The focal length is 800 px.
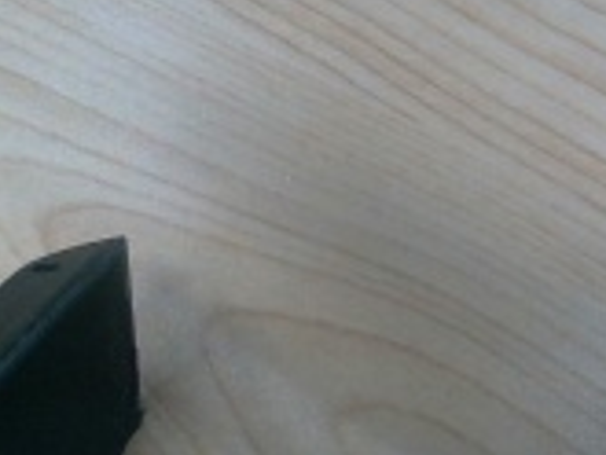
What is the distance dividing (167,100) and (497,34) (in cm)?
5.5

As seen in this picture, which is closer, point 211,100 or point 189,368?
point 189,368

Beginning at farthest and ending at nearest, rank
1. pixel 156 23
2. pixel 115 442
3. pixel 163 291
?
pixel 156 23 > pixel 163 291 > pixel 115 442

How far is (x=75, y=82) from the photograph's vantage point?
0.430 ft

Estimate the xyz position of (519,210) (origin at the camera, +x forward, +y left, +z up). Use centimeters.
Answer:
(11.3, -3.1, 0.2)

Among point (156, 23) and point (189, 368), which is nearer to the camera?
point (189, 368)

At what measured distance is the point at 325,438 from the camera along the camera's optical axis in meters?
0.10

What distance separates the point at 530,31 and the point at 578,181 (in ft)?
0.10

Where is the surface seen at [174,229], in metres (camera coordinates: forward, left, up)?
(0.116, 0.018, 0.000)

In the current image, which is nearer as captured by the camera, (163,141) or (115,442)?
(115,442)

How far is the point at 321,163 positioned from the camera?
0.394ft

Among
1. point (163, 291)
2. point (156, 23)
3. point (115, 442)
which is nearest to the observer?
point (115, 442)

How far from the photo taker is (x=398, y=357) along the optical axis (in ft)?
0.34

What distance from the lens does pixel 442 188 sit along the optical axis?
4.58 inches

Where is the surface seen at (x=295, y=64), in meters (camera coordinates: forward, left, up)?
(0.130, 0.001, 0.026)

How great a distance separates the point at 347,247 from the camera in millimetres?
113

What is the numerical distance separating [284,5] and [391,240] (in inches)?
1.91

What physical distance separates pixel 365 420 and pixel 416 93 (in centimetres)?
5.3

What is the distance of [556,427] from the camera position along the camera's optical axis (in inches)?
3.84

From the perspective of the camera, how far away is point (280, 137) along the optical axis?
0.404 feet

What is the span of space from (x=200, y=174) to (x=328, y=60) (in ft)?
0.09

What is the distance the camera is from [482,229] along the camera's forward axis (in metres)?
0.11
